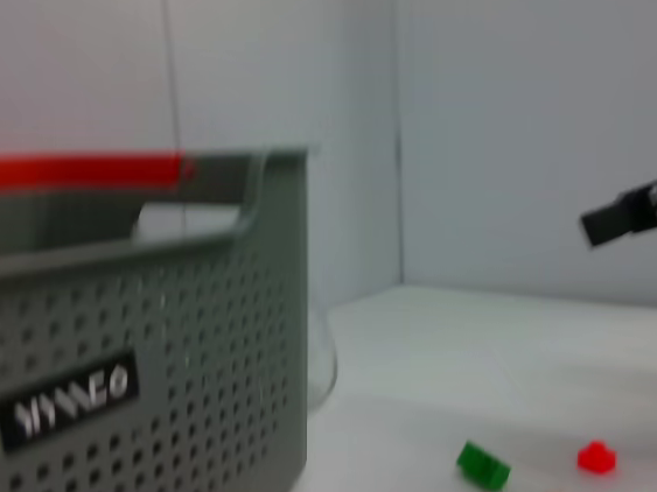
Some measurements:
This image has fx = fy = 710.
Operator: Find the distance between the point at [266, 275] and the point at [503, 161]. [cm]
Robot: Around 60.3 centimetres
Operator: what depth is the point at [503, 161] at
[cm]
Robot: Around 89.3 centimetres
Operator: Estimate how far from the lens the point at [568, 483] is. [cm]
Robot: Around 40.4 centimetres
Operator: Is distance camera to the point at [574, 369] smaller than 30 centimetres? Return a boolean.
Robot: False
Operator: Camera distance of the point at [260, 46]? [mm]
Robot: Around 729 millimetres
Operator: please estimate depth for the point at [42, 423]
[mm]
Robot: Around 252 millimetres
